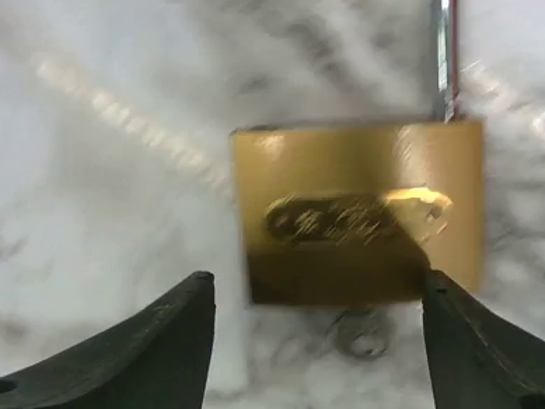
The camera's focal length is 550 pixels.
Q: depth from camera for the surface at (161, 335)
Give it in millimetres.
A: 105 millimetres
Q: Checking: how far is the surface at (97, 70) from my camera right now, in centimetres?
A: 16.4 centimetres
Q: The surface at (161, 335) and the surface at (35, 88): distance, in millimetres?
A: 99 millimetres
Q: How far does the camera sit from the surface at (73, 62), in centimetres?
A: 16.5 centimetres
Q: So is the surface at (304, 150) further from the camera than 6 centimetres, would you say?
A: Yes
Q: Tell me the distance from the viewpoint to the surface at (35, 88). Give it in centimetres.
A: 16.9 centimetres
